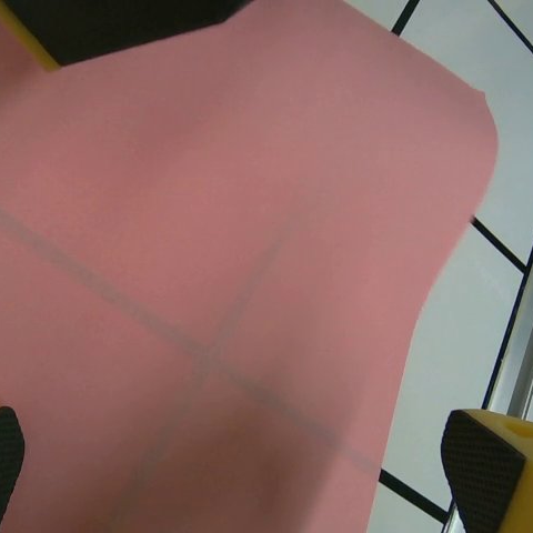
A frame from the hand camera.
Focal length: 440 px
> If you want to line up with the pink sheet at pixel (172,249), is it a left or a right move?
left
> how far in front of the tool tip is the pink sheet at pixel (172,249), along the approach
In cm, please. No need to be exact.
4 centimetres
